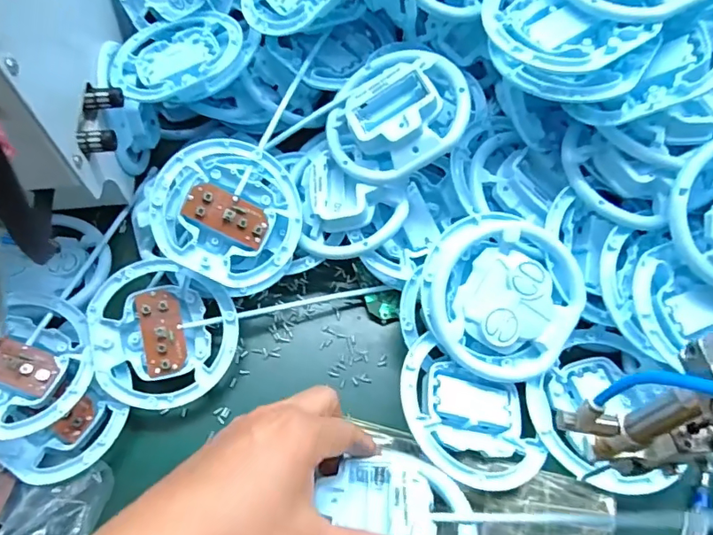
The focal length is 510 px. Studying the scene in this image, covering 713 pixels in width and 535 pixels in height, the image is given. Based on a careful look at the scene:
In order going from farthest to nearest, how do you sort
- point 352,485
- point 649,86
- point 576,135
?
1. point 576,135
2. point 649,86
3. point 352,485

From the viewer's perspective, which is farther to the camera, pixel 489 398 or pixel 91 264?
pixel 91 264

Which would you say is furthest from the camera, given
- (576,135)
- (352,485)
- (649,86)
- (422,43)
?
(422,43)

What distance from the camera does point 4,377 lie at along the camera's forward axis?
32.0 cm

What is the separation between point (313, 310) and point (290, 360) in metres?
0.04

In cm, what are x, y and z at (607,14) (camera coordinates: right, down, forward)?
(15.9, -16.2, 34.6)

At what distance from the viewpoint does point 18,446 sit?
33.0 centimetres

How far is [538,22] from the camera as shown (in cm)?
35.4

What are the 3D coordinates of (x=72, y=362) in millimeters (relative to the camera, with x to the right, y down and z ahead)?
(-201, 67, 345)

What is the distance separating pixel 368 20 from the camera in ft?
1.45

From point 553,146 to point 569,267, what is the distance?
100mm

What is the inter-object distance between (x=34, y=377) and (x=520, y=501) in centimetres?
32.4

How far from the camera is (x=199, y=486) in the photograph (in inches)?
8.69

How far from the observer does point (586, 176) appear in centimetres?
38.5

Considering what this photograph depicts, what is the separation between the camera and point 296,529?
0.729ft

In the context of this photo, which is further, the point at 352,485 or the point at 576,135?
the point at 576,135

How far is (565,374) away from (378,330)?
0.13m

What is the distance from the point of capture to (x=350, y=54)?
0.44 meters

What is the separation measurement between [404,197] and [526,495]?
0.696 ft

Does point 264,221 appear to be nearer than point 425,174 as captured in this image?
Yes

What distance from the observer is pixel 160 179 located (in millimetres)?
349

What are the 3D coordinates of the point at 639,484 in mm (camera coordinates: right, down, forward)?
(174, 134, 334)

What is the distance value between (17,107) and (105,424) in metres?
0.21
